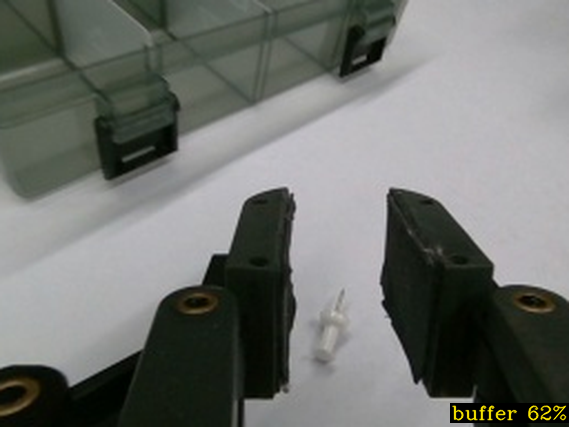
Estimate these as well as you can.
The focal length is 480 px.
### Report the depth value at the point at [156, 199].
16.4 centimeters.

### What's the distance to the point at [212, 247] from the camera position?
15.5 centimeters.

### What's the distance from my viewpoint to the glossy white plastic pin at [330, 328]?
14.1 centimeters.

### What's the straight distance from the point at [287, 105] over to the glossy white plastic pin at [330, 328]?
10.6 centimeters.

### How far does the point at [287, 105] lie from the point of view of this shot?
20.9 centimeters.

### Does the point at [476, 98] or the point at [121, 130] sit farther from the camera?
The point at [476, 98].

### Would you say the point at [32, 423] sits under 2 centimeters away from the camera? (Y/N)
N.

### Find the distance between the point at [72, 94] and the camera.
13.5 centimeters.

